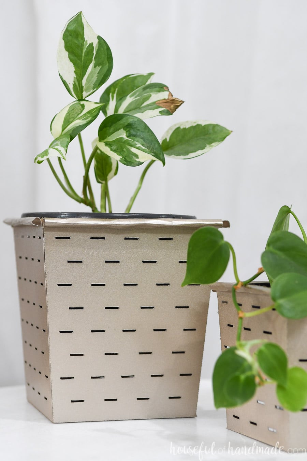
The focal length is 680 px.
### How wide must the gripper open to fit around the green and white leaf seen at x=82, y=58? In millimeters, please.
It measures about 39 mm.

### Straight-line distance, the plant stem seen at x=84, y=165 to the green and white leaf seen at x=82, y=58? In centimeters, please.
Roughly 8.4 cm in a straight line.

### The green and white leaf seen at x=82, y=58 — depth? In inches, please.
Looks like 19.4 in.

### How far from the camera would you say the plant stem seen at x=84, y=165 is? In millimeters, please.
Estimated at 533 mm.

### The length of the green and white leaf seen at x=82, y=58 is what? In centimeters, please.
6.0 cm end to end.

